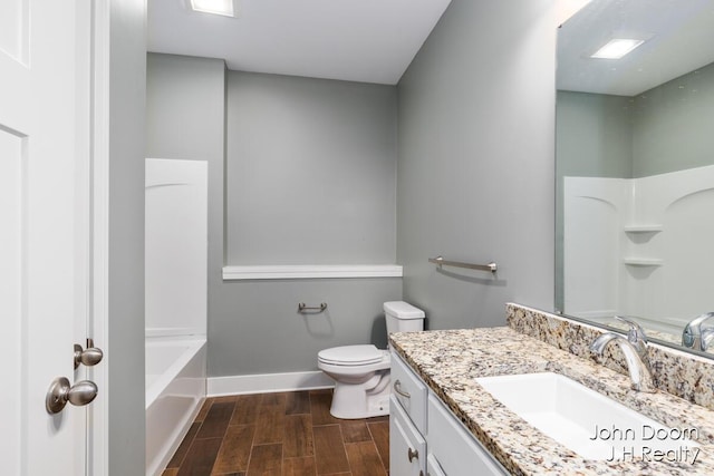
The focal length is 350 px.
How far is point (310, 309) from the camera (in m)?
2.840
